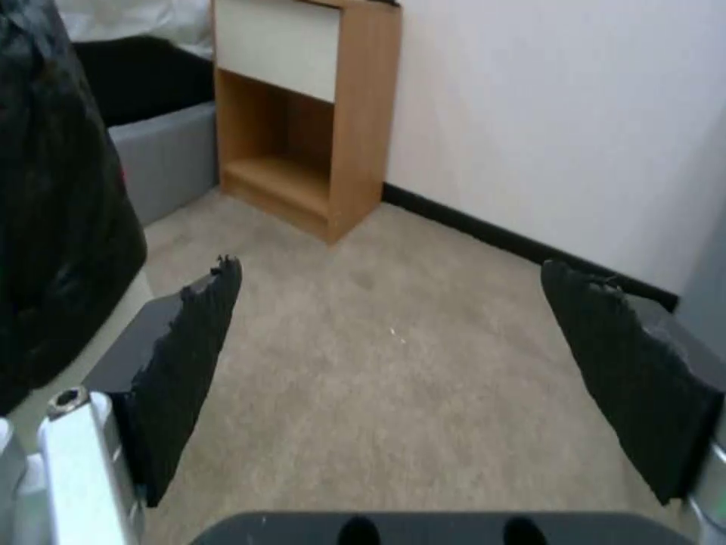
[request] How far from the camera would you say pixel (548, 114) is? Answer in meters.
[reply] 0.937
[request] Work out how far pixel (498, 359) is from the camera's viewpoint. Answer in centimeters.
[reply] 74.0
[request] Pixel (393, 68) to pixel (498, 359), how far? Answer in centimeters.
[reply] 67.6
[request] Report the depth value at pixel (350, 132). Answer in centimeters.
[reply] 93.0
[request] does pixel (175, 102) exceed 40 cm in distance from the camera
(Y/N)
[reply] Y
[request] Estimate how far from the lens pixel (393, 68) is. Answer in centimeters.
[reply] 105.3
